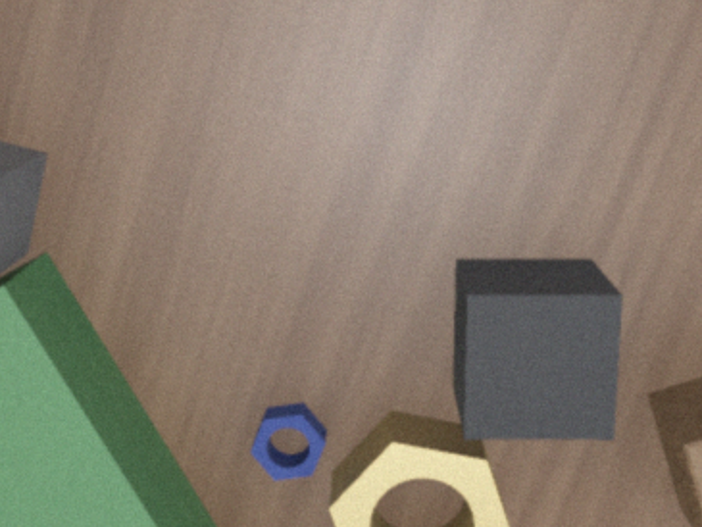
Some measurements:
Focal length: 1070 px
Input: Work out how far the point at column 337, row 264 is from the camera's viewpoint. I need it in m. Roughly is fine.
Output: 0.26m
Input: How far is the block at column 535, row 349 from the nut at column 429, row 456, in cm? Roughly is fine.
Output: 4cm
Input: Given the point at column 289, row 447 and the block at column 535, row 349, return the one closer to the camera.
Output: the block at column 535, row 349
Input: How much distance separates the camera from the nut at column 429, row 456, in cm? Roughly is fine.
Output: 25cm
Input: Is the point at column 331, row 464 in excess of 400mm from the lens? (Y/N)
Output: N
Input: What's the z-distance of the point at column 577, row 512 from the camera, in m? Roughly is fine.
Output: 0.27m
